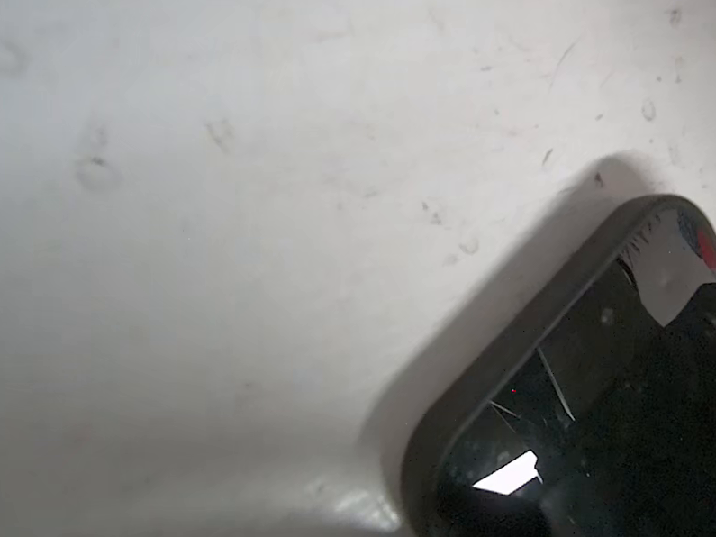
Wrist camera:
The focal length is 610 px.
Q1. camera to the surface at (457,282) distance pls
I need it in centimetres. Answer in a sentence.
A1. From the viewpoint of this photo, the surface at (457,282) is 9.7 cm away.

Q2. Range to the surface at (334,112) (centimetres)? Answer in a sentence.
A2. The camera sees the surface at (334,112) at a depth of 8.9 cm.

Q3. Could you estimate how far the surface at (432,78) is from the camera (centimetres)? Answer in a sentence.
A3. The surface at (432,78) is at a depth of 9.4 cm.

